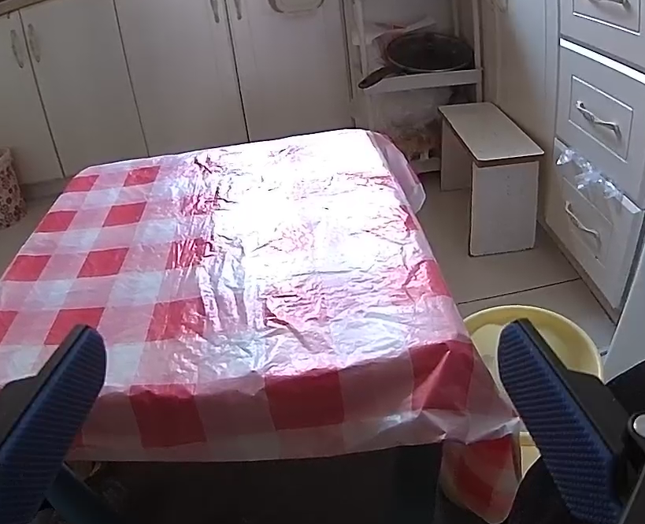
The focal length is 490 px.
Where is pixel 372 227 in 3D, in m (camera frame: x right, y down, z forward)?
(0.055, -0.037, 0.523)

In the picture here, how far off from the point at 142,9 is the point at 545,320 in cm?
143.2

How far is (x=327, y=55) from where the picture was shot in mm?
1449

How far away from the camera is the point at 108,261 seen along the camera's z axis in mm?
525

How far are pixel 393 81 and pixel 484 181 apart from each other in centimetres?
43.0

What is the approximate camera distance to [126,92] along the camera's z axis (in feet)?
4.853

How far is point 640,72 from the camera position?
61.0 cm

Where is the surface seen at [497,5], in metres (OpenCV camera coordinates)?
(0.468, -0.653, 1.079)

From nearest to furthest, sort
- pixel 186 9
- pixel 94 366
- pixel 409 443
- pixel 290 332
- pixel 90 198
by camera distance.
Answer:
pixel 94 366 < pixel 409 443 < pixel 290 332 < pixel 90 198 < pixel 186 9

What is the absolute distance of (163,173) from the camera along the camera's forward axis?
70.4 centimetres

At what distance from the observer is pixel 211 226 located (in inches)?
22.34

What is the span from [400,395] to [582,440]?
280mm

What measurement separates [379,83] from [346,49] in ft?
0.922

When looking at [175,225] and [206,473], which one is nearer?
[175,225]

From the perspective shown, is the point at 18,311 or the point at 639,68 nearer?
the point at 18,311

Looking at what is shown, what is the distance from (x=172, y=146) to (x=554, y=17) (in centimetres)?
129.2

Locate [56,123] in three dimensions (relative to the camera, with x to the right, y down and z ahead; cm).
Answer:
(-96.5, -47.7, 151.4)

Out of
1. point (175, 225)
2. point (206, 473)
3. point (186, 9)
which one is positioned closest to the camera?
point (175, 225)

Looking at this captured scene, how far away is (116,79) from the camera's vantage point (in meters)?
1.449

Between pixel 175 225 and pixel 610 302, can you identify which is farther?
pixel 610 302

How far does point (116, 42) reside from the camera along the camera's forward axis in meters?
1.376

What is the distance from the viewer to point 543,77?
3.103 feet

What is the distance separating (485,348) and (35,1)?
1.657 metres
